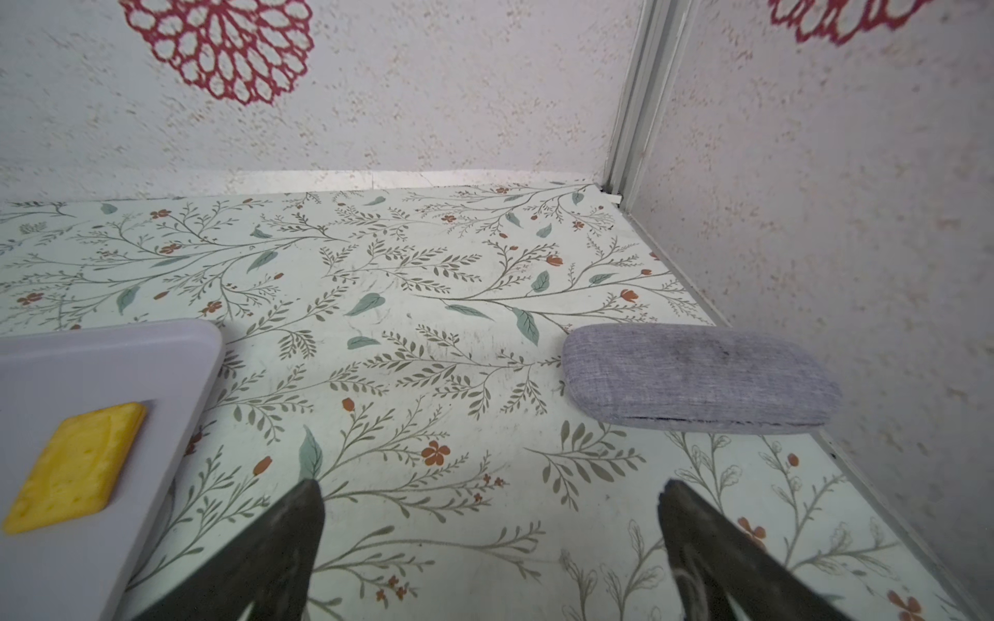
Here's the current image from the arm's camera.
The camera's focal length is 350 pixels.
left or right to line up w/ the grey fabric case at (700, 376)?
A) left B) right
B
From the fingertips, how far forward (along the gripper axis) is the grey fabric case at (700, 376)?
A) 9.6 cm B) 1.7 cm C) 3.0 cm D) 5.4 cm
A
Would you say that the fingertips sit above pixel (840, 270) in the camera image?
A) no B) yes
A
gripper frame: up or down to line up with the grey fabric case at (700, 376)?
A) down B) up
A
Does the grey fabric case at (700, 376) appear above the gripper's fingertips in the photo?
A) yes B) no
A
